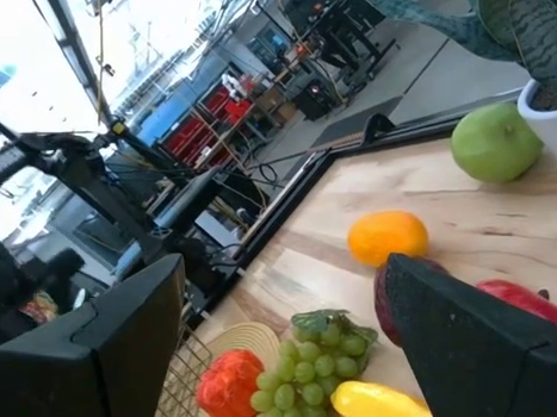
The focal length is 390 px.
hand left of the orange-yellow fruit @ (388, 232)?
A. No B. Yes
B.
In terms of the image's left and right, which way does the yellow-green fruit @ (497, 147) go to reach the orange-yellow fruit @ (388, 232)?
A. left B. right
A.
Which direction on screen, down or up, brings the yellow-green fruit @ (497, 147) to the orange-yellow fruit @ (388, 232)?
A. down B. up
A.
